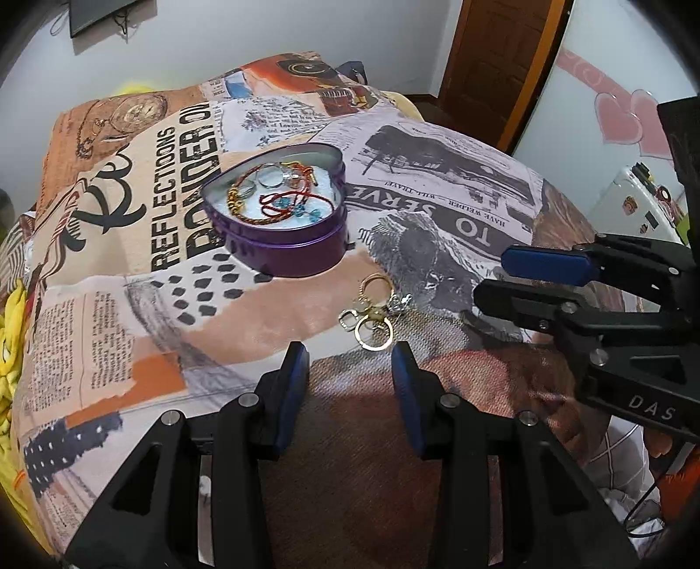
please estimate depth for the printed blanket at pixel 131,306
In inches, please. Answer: Looks like 4.7 inches.
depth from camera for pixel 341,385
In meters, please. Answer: Somewhere near 0.117 meters.
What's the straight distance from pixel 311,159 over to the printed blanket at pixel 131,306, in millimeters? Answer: Just about 156 millimeters.
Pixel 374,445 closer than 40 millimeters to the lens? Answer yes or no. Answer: No.
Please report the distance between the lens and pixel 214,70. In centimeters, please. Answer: About 86.1 centimeters from the camera.
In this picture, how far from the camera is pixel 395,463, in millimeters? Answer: I'd say 92 millimeters.
